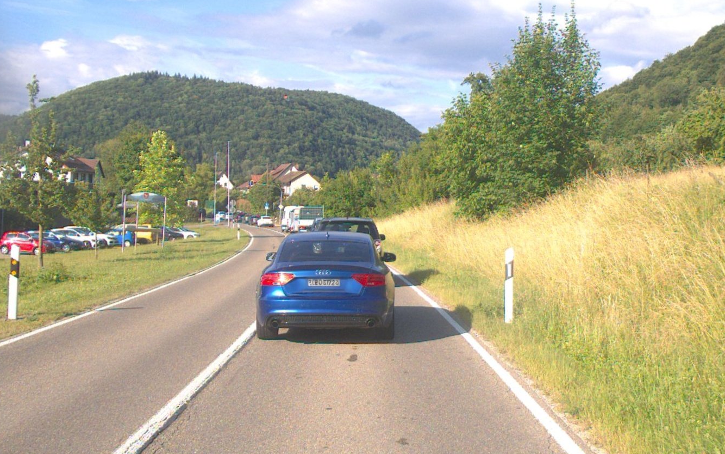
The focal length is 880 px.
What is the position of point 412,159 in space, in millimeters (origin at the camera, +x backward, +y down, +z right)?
(-70870, -5169, 4018)

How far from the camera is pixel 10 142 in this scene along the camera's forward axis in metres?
35.6

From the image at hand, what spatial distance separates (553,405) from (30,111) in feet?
104

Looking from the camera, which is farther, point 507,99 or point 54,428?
point 507,99

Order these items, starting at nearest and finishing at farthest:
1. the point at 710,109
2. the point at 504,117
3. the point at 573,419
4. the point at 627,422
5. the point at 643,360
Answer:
the point at 627,422 < the point at 573,419 < the point at 643,360 < the point at 504,117 < the point at 710,109

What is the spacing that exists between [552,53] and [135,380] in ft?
91.2

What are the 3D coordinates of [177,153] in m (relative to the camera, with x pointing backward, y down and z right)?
(-66.04, -5.22, -13.65)

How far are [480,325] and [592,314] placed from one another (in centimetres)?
240

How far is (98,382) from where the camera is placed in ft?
27.9

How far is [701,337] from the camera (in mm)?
9267

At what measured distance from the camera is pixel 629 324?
420 inches

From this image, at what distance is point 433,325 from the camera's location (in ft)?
43.8

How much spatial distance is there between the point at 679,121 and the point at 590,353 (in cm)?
5032

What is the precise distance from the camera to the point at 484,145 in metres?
40.7

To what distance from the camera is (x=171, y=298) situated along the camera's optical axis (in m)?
17.5

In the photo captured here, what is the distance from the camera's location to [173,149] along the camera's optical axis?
65270mm

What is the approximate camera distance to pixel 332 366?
951 centimetres

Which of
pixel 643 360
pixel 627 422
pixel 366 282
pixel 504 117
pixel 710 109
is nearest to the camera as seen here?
pixel 627 422

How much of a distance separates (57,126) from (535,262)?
25.0m

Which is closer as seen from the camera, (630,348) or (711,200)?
(630,348)

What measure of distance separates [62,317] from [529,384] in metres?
8.58

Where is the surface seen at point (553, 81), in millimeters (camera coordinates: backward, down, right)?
(-33152, -5273, 7300)

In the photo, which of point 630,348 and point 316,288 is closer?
point 630,348
